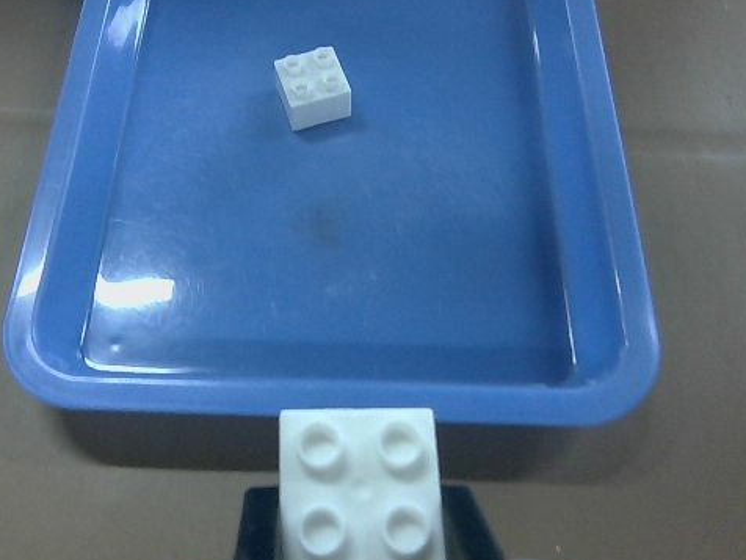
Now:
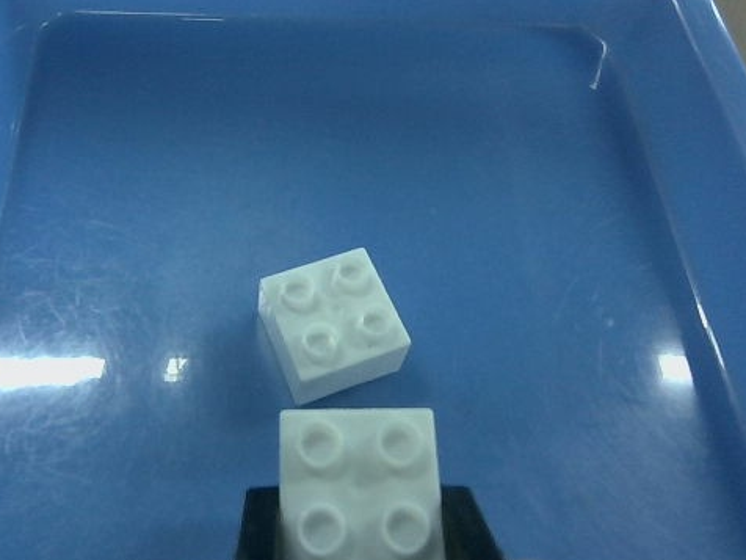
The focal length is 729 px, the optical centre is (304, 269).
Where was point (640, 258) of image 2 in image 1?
[507, 60]
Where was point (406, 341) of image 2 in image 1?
[348, 89]
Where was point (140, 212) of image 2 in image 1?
[215, 39]
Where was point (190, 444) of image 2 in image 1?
[236, 147]
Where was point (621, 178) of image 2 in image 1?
[507, 16]
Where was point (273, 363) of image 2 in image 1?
[282, 112]
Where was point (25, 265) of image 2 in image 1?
[154, 66]
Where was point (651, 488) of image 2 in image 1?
[484, 172]
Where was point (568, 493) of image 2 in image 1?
[435, 173]
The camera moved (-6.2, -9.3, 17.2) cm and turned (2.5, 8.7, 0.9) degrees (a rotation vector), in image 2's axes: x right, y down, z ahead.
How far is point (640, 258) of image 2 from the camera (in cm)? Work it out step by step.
Same point in image 1: (507, 60)
Lens distortion: small
Without the rotation = (507, 60) rotated by (-2.5, -8.7, -0.9) degrees = (387, 97)
Parallax in x = 387 - 640 = -253 px
Pixels from centre = 387 - 304 = 83 px
Depth = (focal length · move right - pixels from centre · move ahead) / parallax = (729 · (-6.2) - 83 · 17.2) / (-253) = (-4519.8 - 1427.6) / (-253) = -5947.4 / (-253) = 23.5 cm
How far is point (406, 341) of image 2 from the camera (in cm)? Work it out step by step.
Same point in image 1: (348, 89)
Lens distortion: small
Without the rotation = (348, 89) rotated by (-2.5, -8.7, -0.9) degrees = (235, 122)
Parallax in y = 122 - 341 = -219 px
Pixels from centre = 122 - 269 = -147 px
Depth = (focal length · move down - pixels from centre · move ahead) / parallax = (729 · (-9.3) - (-147) · 17.2) / (-219) = (-6779.7 - (-2528.4)) / (-219) = -4251.3 / (-219) = 19.4 cm
